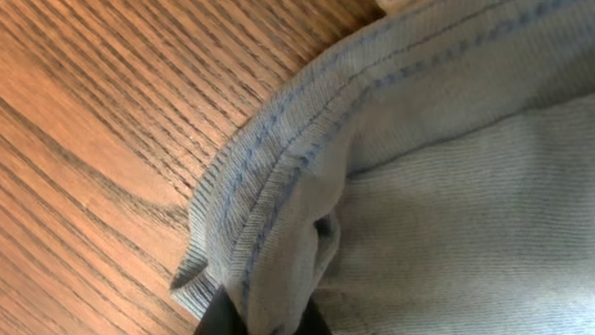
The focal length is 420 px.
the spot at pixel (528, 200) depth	0.083 meters
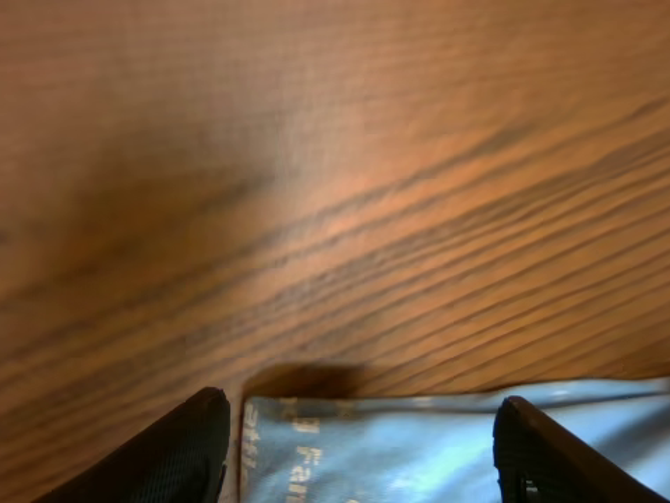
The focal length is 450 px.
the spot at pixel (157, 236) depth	0.153 meters
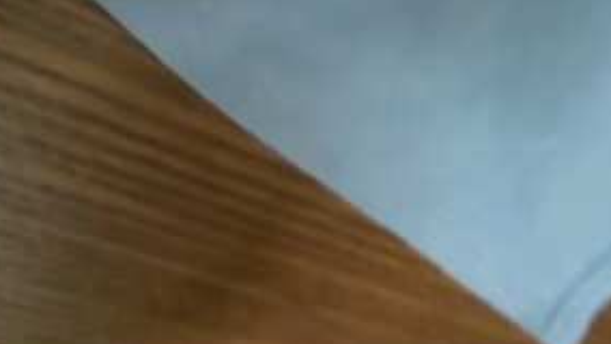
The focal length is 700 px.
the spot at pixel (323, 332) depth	0.161 meters
